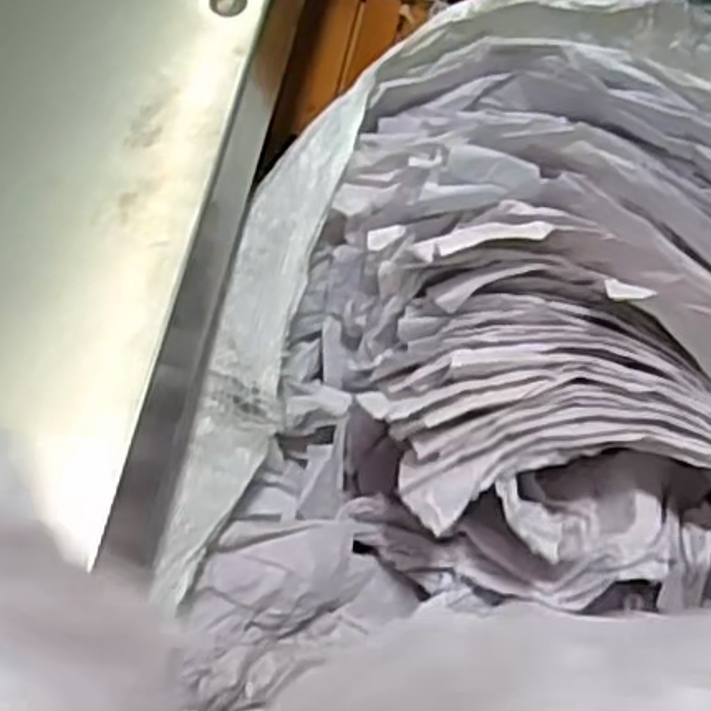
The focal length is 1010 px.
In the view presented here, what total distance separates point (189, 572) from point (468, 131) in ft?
0.914

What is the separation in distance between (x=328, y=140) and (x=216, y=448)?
0.183 meters

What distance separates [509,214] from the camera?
523 mm

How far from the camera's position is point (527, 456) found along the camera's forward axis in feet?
1.769

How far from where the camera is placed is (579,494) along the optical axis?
0.633 meters

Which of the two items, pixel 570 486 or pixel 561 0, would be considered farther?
pixel 570 486

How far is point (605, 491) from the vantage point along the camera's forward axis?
622 millimetres

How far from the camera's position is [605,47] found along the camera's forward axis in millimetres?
565

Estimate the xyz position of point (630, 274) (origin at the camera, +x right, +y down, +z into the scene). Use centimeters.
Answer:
(14.8, -4.4, 53.5)

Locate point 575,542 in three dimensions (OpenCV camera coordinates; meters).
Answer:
(0.126, 0.107, 0.574)

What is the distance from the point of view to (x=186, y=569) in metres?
0.524

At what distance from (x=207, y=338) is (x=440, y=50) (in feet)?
0.691

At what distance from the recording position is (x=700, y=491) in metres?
0.627

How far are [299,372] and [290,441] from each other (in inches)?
1.81

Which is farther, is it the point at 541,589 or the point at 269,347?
the point at 541,589

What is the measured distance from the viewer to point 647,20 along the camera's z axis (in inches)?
21.46

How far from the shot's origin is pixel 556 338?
553mm

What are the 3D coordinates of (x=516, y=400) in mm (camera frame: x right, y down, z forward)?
(86, 24, 536)

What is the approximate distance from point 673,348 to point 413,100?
20.5cm

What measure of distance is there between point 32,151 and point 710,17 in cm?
36.8
